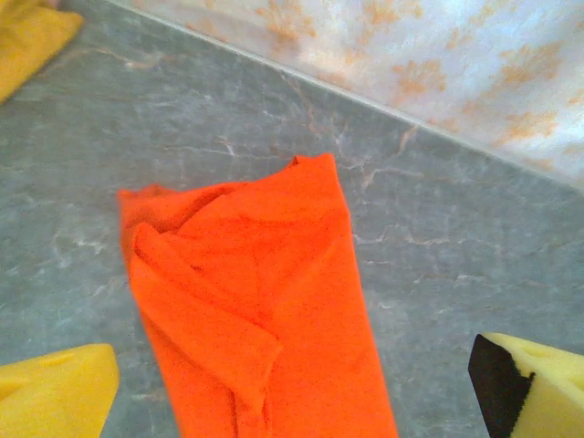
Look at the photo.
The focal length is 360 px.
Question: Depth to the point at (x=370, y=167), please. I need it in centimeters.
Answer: Around 36.4 cm.

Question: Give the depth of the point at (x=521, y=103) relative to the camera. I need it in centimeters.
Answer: That's 35.8 cm.

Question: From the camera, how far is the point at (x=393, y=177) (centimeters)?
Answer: Looks like 36.8 cm.

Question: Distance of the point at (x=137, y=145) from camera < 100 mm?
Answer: No.

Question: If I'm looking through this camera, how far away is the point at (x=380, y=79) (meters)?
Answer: About 0.368 m from the camera.

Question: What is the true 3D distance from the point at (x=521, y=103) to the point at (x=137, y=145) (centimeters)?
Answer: Approximately 37.1 cm.

